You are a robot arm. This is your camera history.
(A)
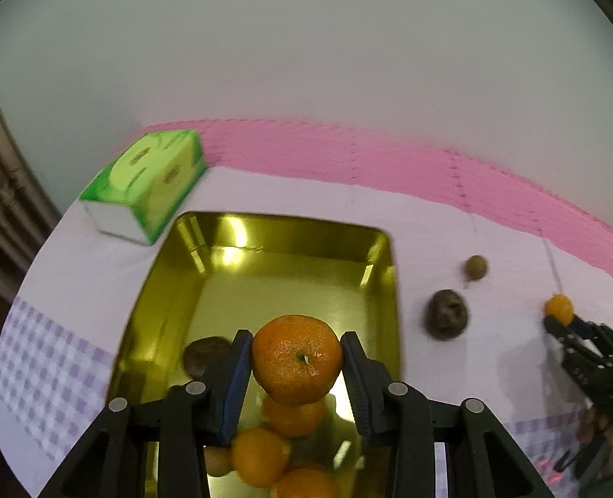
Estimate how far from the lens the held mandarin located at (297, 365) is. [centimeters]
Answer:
9.5 centimetres
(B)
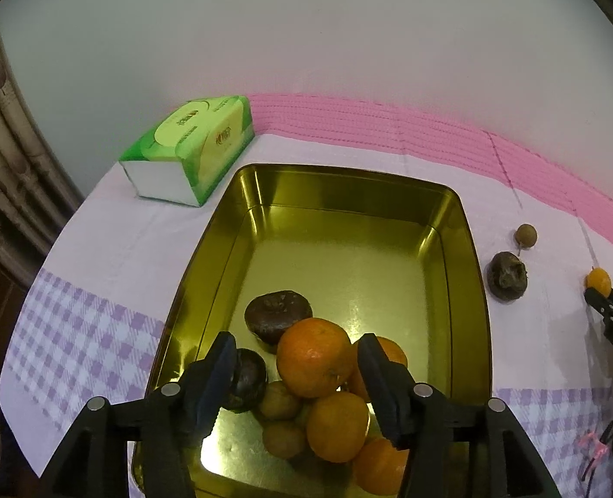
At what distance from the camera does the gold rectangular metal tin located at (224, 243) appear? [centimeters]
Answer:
19.2 centimetres
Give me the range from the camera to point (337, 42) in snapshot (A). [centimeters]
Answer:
28.8 centimetres
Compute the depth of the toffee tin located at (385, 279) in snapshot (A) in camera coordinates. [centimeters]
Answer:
19.8 centimetres
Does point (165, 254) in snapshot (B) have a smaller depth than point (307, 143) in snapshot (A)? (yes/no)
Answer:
yes
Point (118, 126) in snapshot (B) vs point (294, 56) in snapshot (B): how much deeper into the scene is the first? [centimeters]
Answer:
15.4 centimetres
